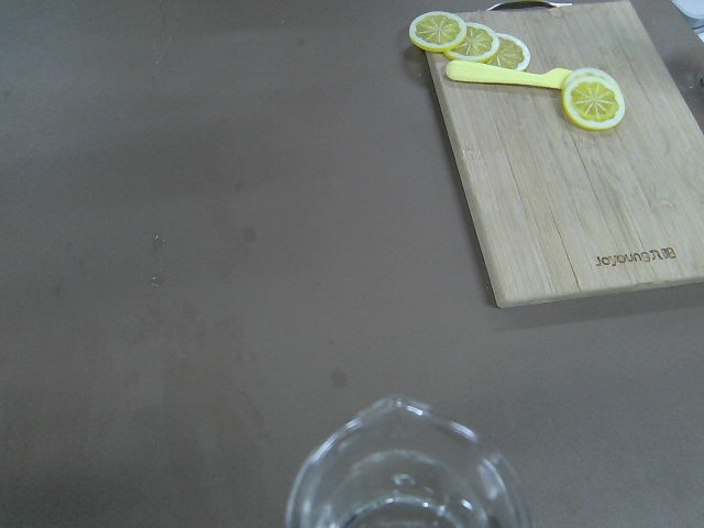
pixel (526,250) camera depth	16.6 in.
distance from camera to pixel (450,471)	14.0 in.
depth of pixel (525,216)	17.2 in.
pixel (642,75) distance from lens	20.2 in.
